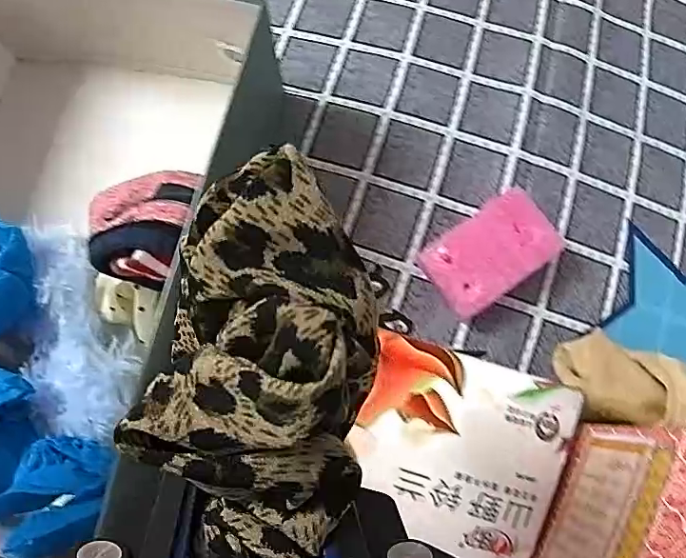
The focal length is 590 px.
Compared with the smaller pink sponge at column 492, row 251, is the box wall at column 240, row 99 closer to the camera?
yes

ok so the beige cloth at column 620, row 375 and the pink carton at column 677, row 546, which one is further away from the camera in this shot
the beige cloth

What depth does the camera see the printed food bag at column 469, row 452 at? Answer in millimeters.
about 225 mm

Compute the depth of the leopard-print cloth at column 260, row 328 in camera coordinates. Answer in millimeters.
about 88 mm

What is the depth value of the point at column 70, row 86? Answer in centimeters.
about 31.8 cm

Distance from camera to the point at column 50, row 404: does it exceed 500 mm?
no

